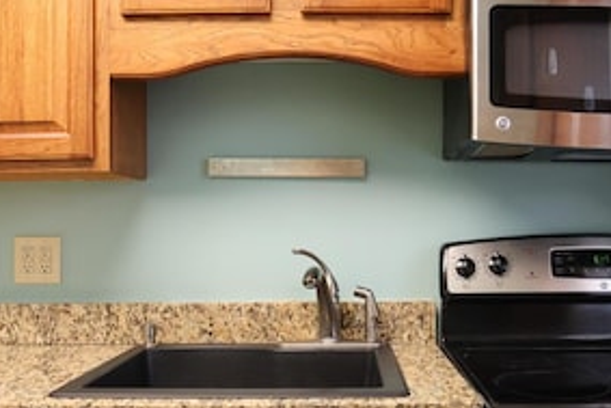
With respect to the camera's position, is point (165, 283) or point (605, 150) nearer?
point (605, 150)

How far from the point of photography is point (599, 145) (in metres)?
1.45

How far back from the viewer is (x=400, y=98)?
6.12ft

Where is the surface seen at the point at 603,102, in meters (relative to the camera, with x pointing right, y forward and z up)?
(0.61, 1.47, 0.20)

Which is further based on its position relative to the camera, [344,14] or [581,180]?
[581,180]

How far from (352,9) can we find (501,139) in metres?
0.42

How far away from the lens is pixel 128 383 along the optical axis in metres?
1.61

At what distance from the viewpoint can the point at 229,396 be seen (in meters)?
1.24

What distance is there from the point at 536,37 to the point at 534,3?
2.6 inches

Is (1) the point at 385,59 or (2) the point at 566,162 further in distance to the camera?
(2) the point at 566,162

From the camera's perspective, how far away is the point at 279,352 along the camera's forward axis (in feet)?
5.70

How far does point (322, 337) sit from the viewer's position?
173 cm

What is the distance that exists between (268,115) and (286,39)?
1.11 feet

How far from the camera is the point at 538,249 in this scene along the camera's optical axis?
5.77 feet

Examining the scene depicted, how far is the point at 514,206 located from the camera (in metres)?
1.84

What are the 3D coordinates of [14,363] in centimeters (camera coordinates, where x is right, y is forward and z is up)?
(-65, 158, -36)

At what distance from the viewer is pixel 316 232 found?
6.06ft

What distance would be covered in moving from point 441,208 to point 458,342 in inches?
13.6

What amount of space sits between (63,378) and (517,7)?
1181 mm

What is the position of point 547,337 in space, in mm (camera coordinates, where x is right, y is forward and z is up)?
(597, 1725, -331)

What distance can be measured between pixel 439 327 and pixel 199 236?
656 mm
